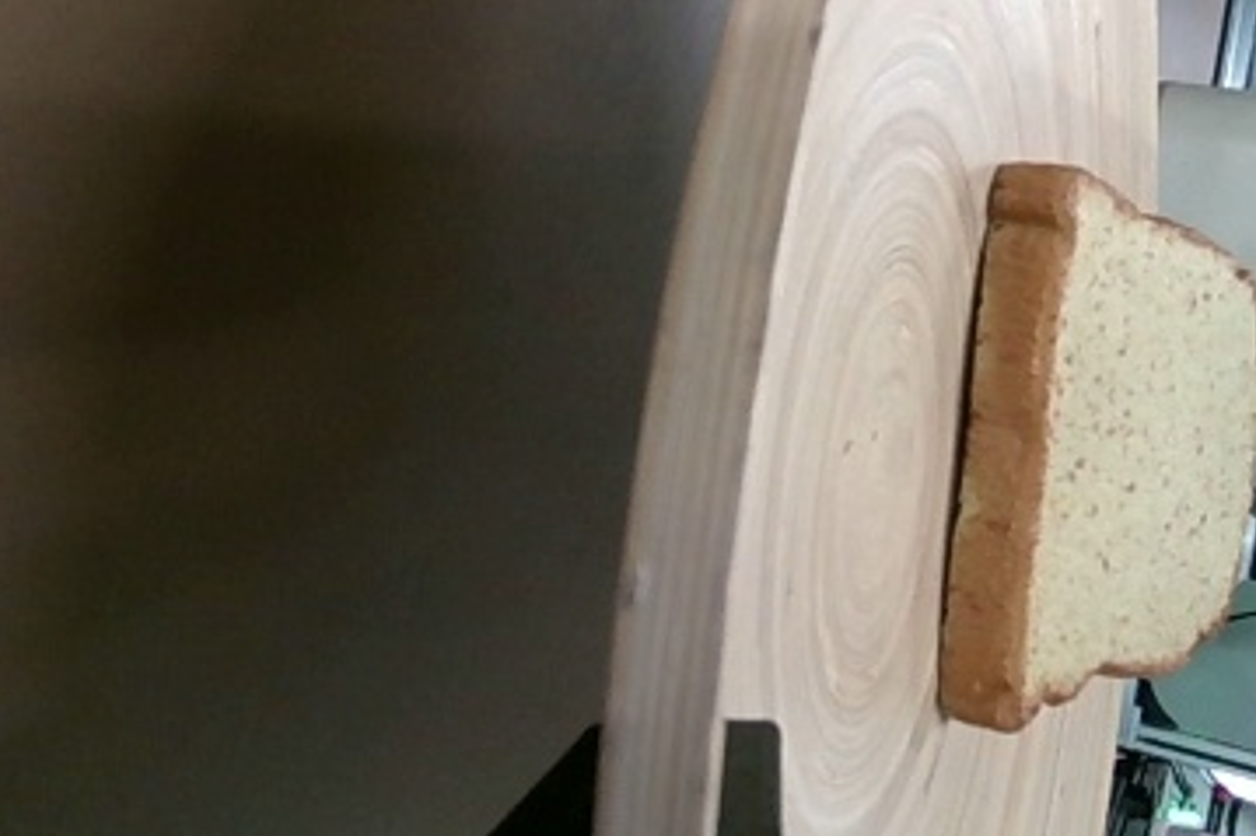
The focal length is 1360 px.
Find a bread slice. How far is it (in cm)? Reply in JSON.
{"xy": [1114, 344], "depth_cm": 25.1}
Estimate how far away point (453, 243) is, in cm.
21.9
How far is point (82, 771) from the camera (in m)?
0.166
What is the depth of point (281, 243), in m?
0.184
